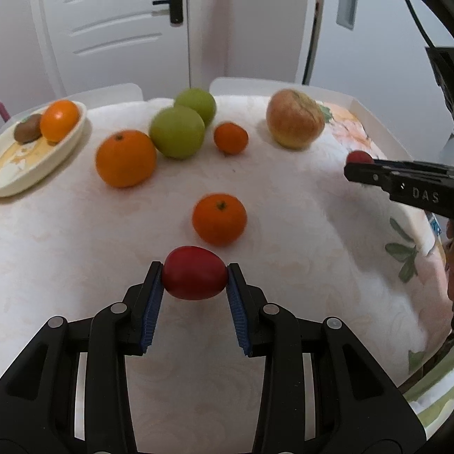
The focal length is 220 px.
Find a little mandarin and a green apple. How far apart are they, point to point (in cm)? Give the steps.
Little mandarin: pixel (231, 138), depth ≈ 19.6 cm
Green apple: pixel (177, 132), depth ≈ 18.1 cm
Gap across the image ≈ 5.1 cm
Depth gap = 19.6 - 18.1 = 1.5 cm
Distance = sqrt(gap across the image^2 + depth gap^2) = sqrt(5.1^2 + 1.5^2) = 5.3 cm
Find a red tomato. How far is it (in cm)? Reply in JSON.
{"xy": [194, 273], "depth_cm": 10.0}
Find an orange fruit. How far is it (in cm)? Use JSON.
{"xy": [60, 119], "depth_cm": 20.8}
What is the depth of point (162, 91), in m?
1.05
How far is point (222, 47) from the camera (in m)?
0.84
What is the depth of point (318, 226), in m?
0.16
